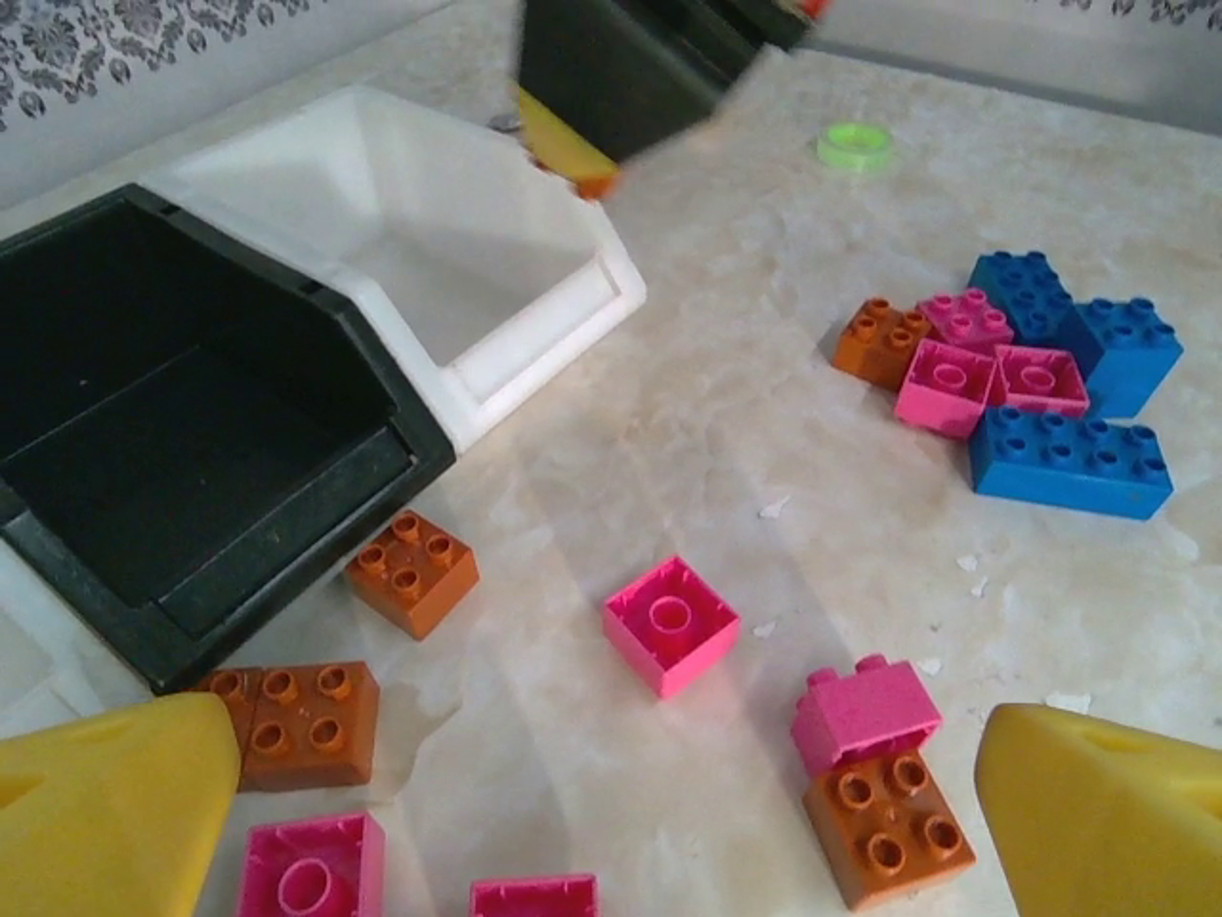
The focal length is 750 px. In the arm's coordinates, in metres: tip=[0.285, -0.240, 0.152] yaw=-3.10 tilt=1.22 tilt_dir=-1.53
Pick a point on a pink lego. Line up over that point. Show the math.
Pink lego: pixel (671, 621)
Going straight down, the gripper lands: below the picture
Offset right in the picture ≈ 0.021 m
Offset up in the picture ≈ 0.092 m
Picture right, in the arm's axes = (cos(yaw), sin(yaw)) = (cos(-3.10), sin(-3.10)) = (-0.999, -0.042)
Picture up, in the arm's axes = (-sin(yaw), cos(yaw)) = (0.042, -0.999)
Move = offset right * picture right + offset up * picture up = 0.021 * (-0.999, -0.042) + 0.092 * (0.042, -0.999) = (-0.017, -0.093) m
Target = tip + move = (0.285, -0.240) + (-0.017, -0.093) = (0.268, -0.333) m
Length of the move = sqrt((-0.017)^2 + (-0.093)^2) = 0.095 m
Lined up before moving (within 0.02 m)? 0.095 >= 0.02, so no
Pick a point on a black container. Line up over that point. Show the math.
Black container: pixel (172, 440)
Going straight down, the gripper lands: below the picture
Offset right in the picture ≈ -0.183 m
Offset up in the picture ≈ 0.185 m
Picture right, in the arm's axes = (cos(yaw), sin(yaw)) = (cos(-3.10), sin(-3.10)) = (-0.999, -0.042)
Picture up, in the arm's axes = (-sin(yaw), cos(yaw)) = (0.042, -0.999)
Move = offset right * picture right + offset up * picture up = -0.183 * (-0.999, -0.042) + 0.185 * (0.042, -0.999) = (0.191, -0.177) m
Target = tip + move = (0.285, -0.240) + (0.191, -0.177) = (0.476, -0.417) m
Length of the move = sqrt(0.191^2 + (-0.177)^2) = 0.260 m
Lined up before moving (within 0.02 m)? 0.260 >= 0.02, so no
